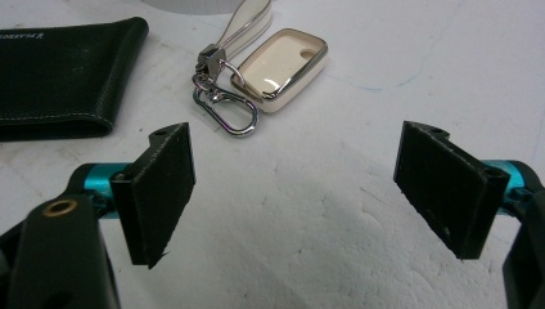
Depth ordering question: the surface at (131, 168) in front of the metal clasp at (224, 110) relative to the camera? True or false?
True.

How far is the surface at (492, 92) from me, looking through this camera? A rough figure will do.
17 centimeters.

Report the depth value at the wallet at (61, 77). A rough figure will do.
16 centimeters.

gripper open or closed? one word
Open

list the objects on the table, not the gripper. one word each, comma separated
wallet, keychain

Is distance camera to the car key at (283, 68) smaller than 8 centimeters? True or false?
False.

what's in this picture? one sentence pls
A gripper's two black jaws over a scuffed white surface, with a cream key fob on a strap with a metal clip and a dark leather wallet-like item beyond them.

